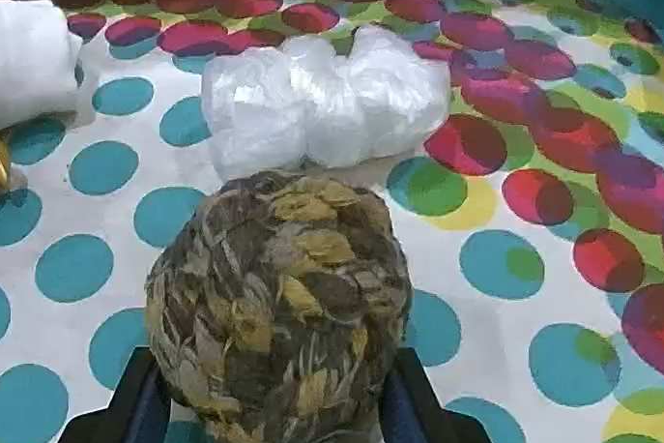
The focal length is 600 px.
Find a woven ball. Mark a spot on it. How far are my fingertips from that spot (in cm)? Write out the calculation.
Where the fingertips would meet: pixel (281, 372), depth ≈ 12.9 cm
Woven ball: pixel (278, 314), depth ≈ 8.9 cm
Ahead = object depth - fingertip depth = 8.9 - 12.9 = -4.0 cm
Right of the fingertips ≈ -0.1 cm
Down from the fingertips ≈ -2.0 cm
Total distance = sqrt(ahead^2 + right^2 + down^2) = sqrt((-4.0)^2 + (-0.1)^2 + (-2.0)^2) = 4.5 cm
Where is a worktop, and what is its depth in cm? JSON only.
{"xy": [43, 407], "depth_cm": 13.4}
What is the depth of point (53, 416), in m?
0.132
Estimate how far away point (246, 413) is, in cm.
8.9
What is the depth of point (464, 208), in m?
0.168
